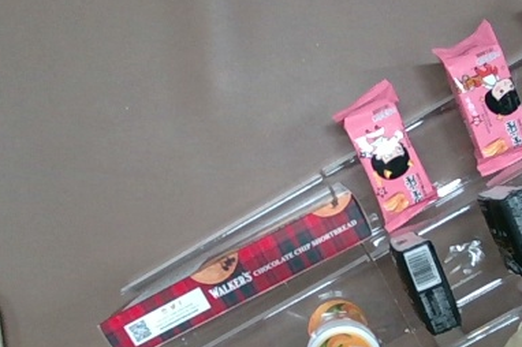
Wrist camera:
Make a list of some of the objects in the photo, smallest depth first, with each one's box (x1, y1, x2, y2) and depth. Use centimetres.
- small black box: [391, 232, 461, 335]; 39.5 cm
- pink snack packet: [333, 81, 437, 232]; 46.6 cm

